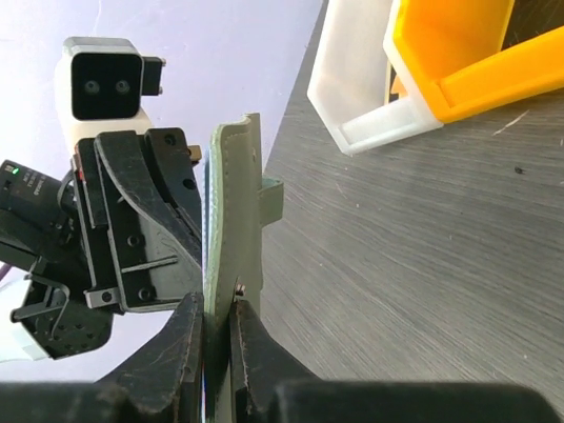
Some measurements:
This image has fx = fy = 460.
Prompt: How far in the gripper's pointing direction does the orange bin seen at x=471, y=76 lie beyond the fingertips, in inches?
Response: Approximately 6.7 inches

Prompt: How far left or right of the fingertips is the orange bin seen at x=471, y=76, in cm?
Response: Right 14.7 centimeters

